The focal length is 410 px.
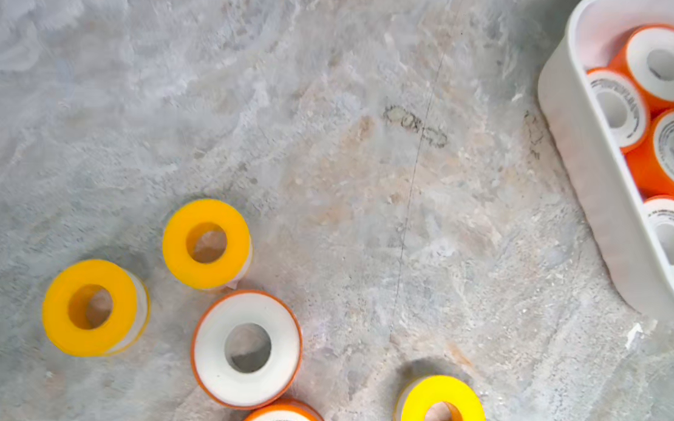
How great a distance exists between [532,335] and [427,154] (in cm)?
15.6

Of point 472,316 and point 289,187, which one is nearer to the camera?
point 472,316

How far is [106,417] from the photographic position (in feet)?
0.907

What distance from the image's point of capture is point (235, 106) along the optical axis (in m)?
0.343

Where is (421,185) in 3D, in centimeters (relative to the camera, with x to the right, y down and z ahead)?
(6.8, -1.8, 32.9)

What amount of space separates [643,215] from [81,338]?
38.5cm

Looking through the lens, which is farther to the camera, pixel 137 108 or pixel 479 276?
pixel 137 108

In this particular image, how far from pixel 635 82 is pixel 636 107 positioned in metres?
0.020

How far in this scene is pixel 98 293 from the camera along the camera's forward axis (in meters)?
0.292

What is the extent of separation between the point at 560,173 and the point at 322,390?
254mm

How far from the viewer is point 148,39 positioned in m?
0.357

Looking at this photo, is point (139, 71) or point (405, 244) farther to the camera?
point (139, 71)

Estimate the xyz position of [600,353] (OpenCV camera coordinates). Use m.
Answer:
(0.201, 0.103, 0.296)

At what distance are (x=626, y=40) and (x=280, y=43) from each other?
29.1 centimetres

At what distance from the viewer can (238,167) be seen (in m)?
0.329

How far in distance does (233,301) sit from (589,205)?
0.929 ft

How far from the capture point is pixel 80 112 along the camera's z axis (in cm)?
33.6

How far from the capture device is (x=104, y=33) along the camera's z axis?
0.356m

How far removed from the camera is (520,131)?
0.346 m

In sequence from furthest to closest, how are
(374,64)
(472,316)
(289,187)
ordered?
(374,64) > (289,187) > (472,316)

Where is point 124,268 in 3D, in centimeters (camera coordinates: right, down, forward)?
(-15.7, 4.1, 30.5)

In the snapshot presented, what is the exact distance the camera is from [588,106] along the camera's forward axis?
302 mm

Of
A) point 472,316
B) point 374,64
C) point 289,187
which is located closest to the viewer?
point 472,316
